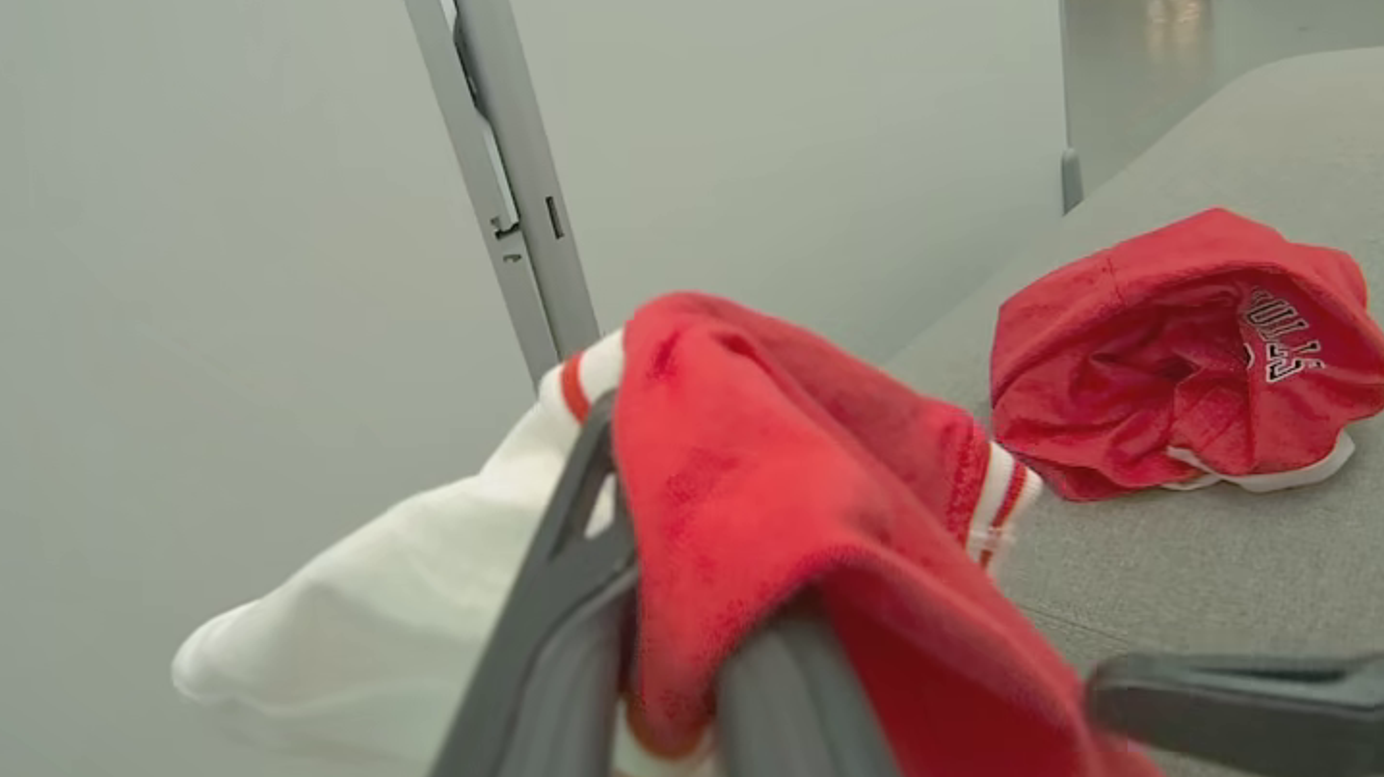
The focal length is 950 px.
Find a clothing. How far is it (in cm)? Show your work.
Pixel: (1196, 361)
Edge pixels: (1185, 217), (1198, 487)
Apparent size = √((1198 - 1185)² + (487 - 217)²) = 270 px
Physical size ≈ 13.3 cm
Distance = focal length · physical size / apparent size = 950 · 13.3 / 270 = 46.8 cm
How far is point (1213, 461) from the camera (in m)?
0.445
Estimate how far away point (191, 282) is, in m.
0.575
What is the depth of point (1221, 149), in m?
0.872
